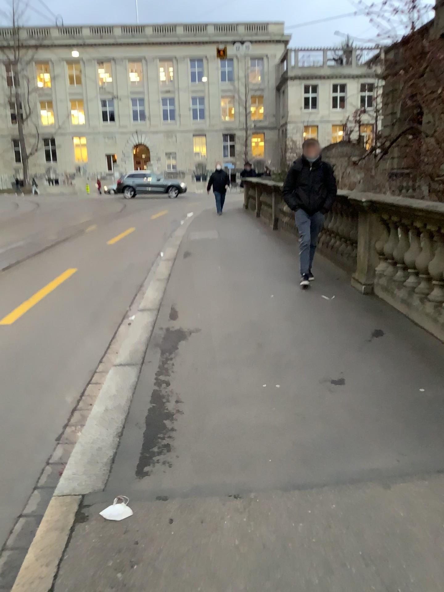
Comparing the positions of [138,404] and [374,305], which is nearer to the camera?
[138,404]

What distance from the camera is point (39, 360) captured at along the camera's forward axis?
429 cm

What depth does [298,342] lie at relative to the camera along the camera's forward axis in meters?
4.04

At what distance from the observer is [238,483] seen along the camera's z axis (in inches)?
93.0

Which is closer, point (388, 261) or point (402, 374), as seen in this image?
point (402, 374)

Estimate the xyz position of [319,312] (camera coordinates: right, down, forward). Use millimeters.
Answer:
(940, 217, 4684)

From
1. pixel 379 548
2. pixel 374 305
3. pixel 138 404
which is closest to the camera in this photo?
pixel 379 548

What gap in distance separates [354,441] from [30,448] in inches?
74.2

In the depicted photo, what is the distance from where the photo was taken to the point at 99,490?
93.0 inches

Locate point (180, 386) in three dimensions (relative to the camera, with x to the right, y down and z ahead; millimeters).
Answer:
(-283, 674, 3410)

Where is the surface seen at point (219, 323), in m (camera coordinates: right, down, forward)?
(-0.01, 0.32, 4.55)

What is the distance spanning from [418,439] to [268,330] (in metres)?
1.89

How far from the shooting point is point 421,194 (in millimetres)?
4012

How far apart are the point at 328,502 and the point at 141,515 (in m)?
0.84

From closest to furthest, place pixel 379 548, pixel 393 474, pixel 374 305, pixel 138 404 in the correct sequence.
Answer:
pixel 379 548
pixel 393 474
pixel 138 404
pixel 374 305

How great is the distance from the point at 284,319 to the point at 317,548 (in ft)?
8.98

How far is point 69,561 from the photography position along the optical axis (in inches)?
75.4

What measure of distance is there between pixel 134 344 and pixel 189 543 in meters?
2.46

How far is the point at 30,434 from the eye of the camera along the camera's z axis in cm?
308

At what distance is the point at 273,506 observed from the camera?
2189 millimetres

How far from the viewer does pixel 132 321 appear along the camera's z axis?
494cm

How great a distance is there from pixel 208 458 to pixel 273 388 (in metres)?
0.86
